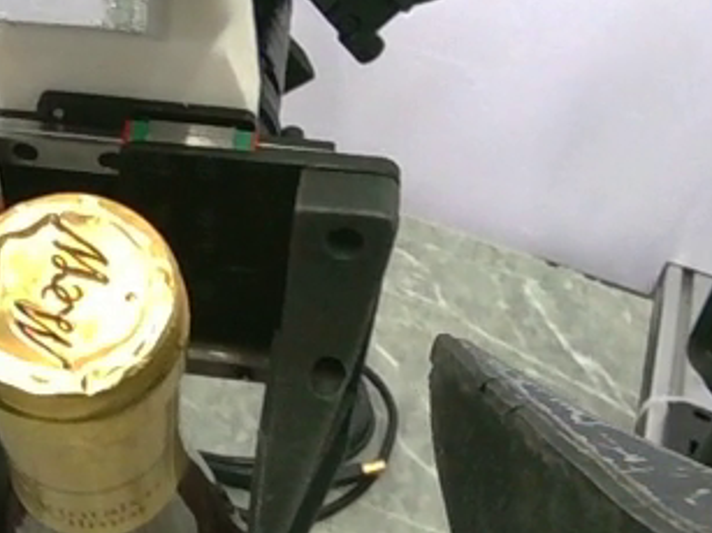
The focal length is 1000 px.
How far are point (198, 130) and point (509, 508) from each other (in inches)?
4.93

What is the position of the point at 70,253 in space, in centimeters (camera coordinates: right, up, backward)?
(-3.4, 0.2, -11.6)

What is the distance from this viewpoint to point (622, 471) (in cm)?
9.9

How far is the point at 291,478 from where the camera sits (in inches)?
8.95

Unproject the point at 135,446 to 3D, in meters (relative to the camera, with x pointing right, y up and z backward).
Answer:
(-0.028, -0.023, -0.124)

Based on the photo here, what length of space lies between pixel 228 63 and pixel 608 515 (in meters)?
0.142

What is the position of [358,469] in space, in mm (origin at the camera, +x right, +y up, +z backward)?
(-1, -102, -515)

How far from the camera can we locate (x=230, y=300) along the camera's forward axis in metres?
0.243

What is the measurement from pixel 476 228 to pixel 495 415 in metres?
0.721

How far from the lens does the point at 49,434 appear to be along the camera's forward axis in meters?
0.115

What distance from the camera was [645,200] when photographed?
791 millimetres

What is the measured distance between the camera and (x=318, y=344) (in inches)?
8.68

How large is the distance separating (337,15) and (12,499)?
15.5cm

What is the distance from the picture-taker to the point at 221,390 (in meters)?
0.557

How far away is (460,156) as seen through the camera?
32.10 inches

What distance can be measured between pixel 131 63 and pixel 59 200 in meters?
0.097

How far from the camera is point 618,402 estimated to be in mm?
643
